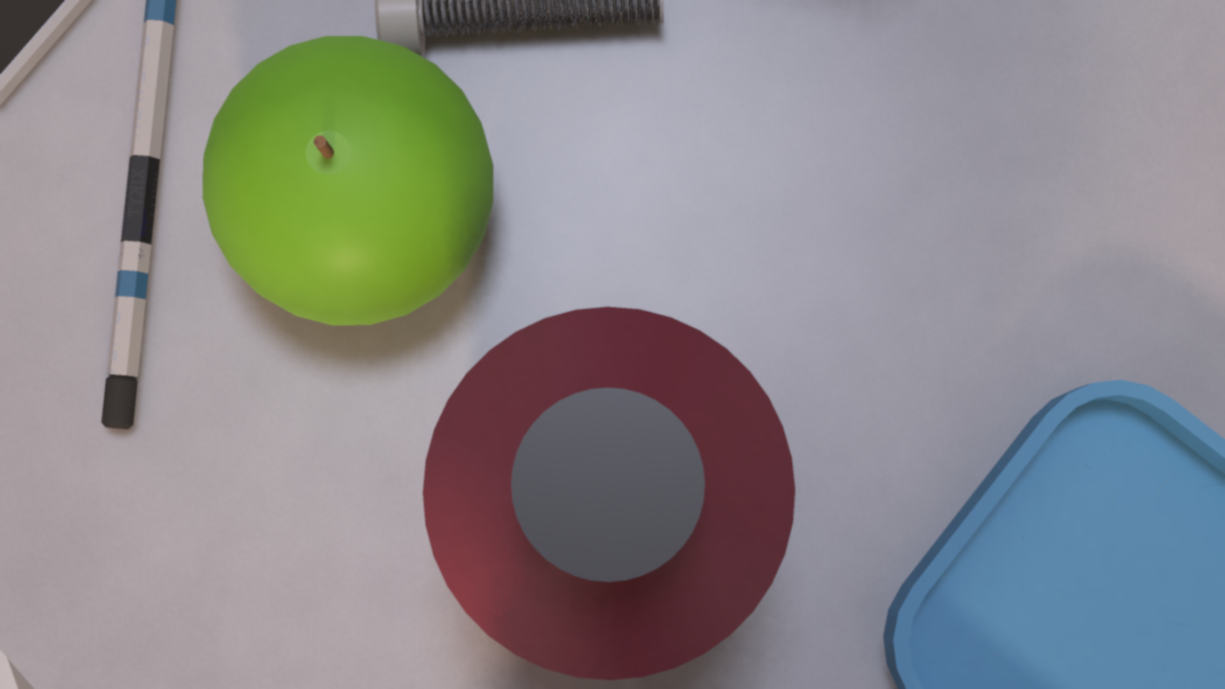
- How far is the bottle seen at (609, 493) from where the picture was taken in centimeters?
- 27.4 cm
- From this vantage point, how far off is the surface at (1049, 558) in centimeters?
- 40.7 cm
- I want the one farther from the camera, the surface at (682, 390) or the surface at (77, 5).
- The surface at (77, 5)
- From this vantage point, how far off is the surface at (512, 82) in centimeters?
- 42.2 cm
- distance the surface at (682, 390) and the bottle seen at (609, 493)
Use centimeters.
- 3.4 cm
- Not the pixel distance, the real one: how far is the surface at (1049, 558) from the surface at (512, 82) in centimeters?
- 16.7 cm
